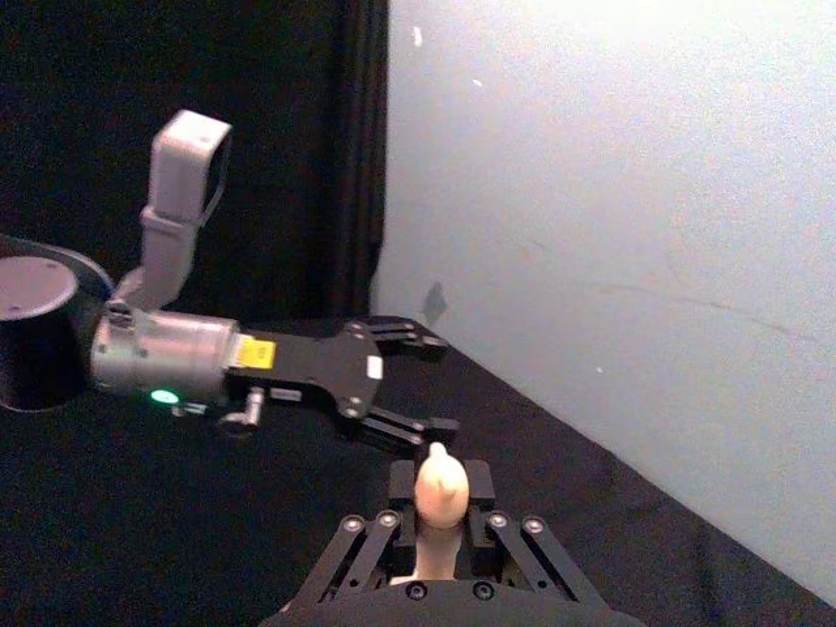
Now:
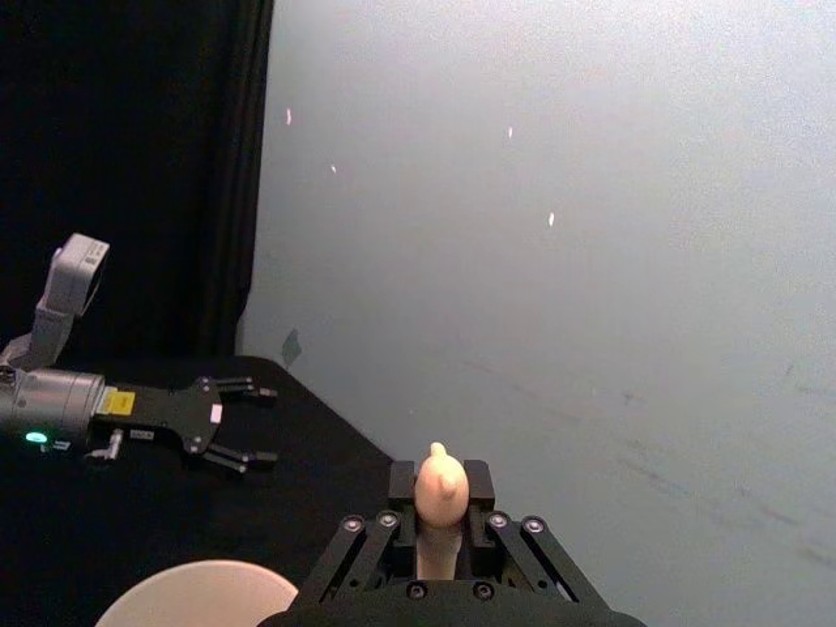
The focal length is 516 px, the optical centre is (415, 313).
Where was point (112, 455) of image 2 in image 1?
[252, 419]
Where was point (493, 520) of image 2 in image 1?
on the gripper
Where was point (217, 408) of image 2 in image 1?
[375, 361]
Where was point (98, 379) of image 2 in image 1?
[229, 325]
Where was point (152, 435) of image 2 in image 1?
[298, 395]
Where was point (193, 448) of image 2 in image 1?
[351, 412]
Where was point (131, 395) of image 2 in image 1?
[269, 345]
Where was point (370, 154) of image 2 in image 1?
[527, 52]
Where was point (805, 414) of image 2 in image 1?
out of view
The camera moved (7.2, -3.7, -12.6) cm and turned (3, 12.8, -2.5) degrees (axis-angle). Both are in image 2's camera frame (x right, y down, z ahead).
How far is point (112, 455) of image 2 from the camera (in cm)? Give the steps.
Same point in image 1: (252, 419)
Lens distortion: small
With the camera's turn undone = (252, 419) rotated by (-3, -12.8, 2.5) degrees = (104, 450)
Parallax in x = 104 - 112 = -8 px, too small to triangulate
Depth by eye ≈ 39.4 cm
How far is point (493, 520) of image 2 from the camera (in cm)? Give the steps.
Same point in image 1: it moves with the camera, so can't triangulate
Depth by eye ≈ 13.5 cm
